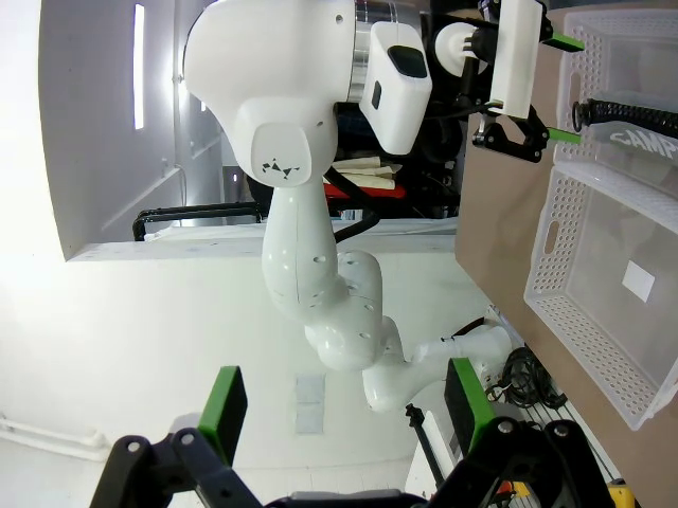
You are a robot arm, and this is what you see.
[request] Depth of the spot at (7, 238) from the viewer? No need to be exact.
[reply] 60 in, roughly.
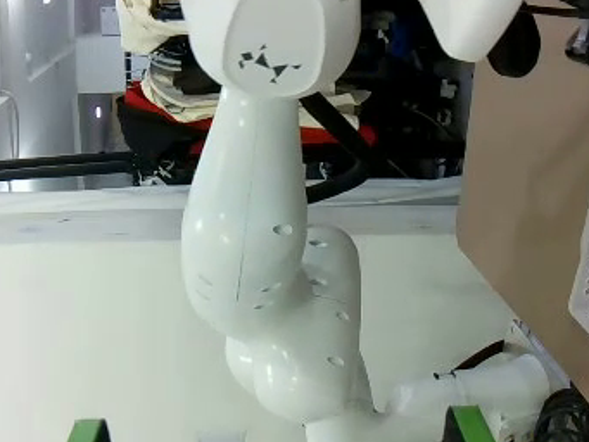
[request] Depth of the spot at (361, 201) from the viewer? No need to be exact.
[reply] 84 in, roughly.
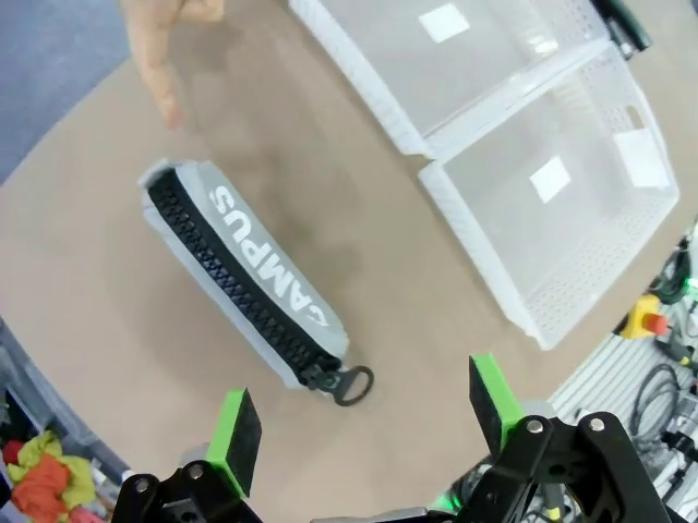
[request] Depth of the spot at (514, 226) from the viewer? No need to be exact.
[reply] 16 in, roughly.
